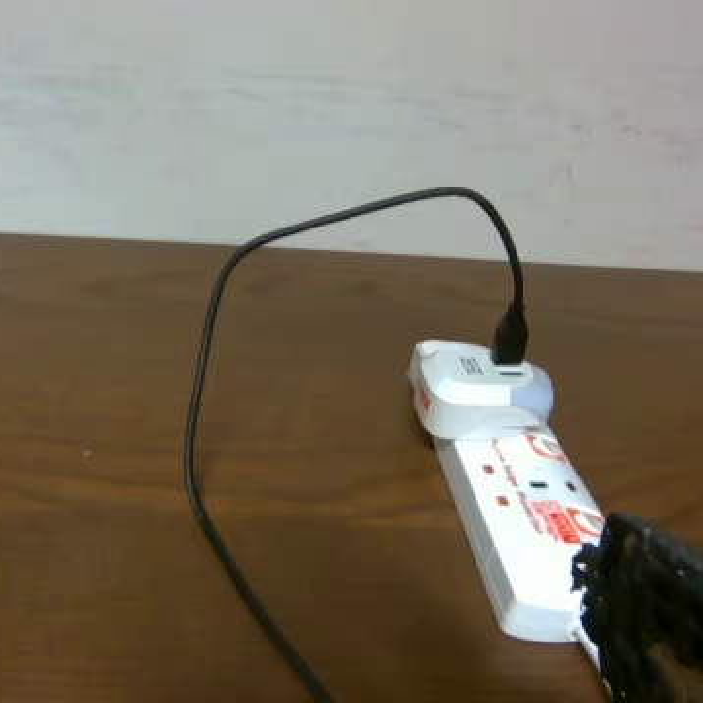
<question>How far forward, along the gripper's axis, is the white adapter from the tips of the jaws? A rough figure will do.</question>
<answer>~17 centimeters</answer>
<question>Side of the white adapter with respect to the end effector: left or right?</question>
<answer>Right</answer>
